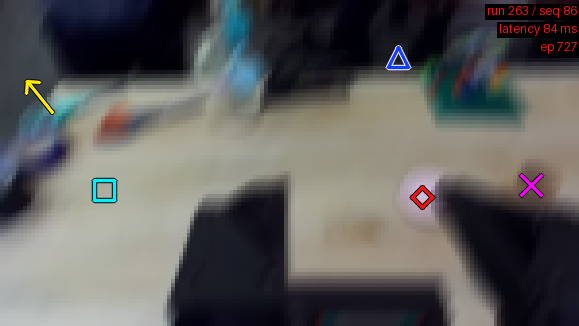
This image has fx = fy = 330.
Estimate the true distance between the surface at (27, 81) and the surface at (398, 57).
Approx. 249.6 cm
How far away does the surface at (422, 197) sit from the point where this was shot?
Approx. 48.4 cm
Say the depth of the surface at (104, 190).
Approx. 51.1 cm
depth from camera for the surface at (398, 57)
Approx. 232.5 cm
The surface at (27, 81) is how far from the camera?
Approx. 215.1 cm
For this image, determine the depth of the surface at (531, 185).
Approx. 45.9 cm
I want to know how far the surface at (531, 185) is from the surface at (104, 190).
Approx. 62.7 cm
